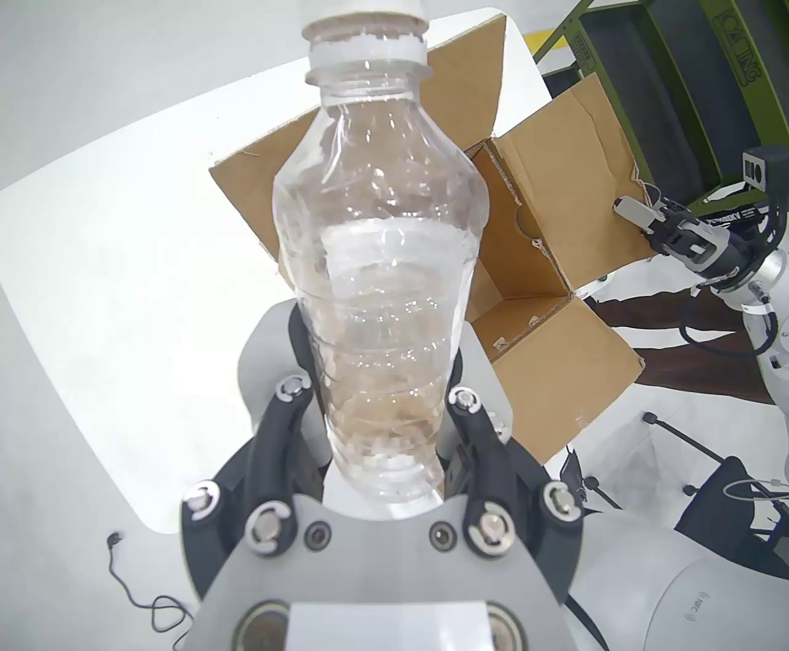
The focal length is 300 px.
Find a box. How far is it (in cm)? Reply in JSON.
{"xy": [555, 175], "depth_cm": 34.7}
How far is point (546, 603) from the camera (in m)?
0.049
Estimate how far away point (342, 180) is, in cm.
7.3
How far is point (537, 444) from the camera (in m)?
0.322
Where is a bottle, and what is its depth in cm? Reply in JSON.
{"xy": [382, 206], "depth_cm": 7.3}
